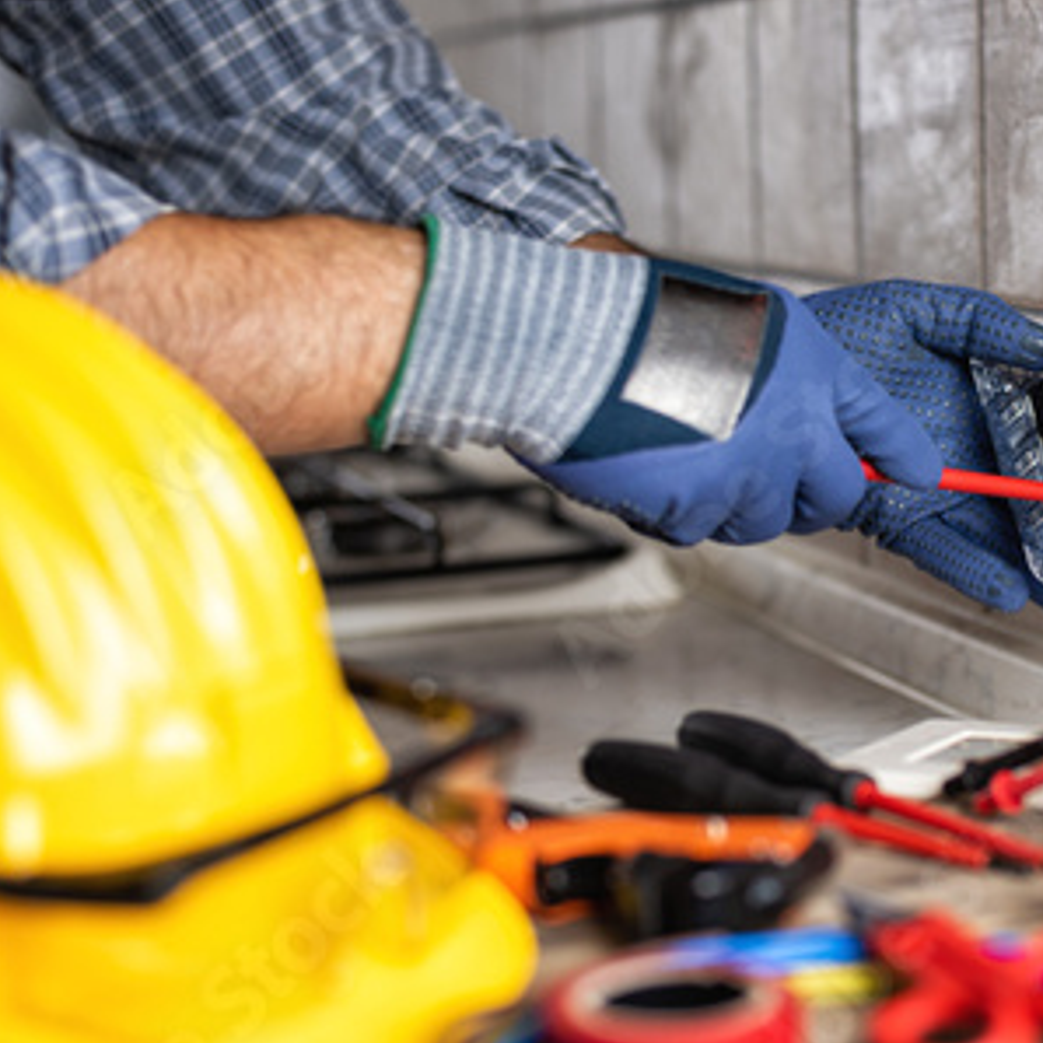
the blue latex glove at 761,446, width
Tell me briefly. Close to 0.100 m.
would the striped cuff at 512,341 be more than 0.2 m across No
How far would I have to move to get from the screwdriver at 747,796 to the blue latex glove at 761,446 in a straight line? Tell me briefly. approx 0.187 m
How much distance separates the camera from the blue latex glove at 761,446? Tell me briefly. It's 1.013 m away.
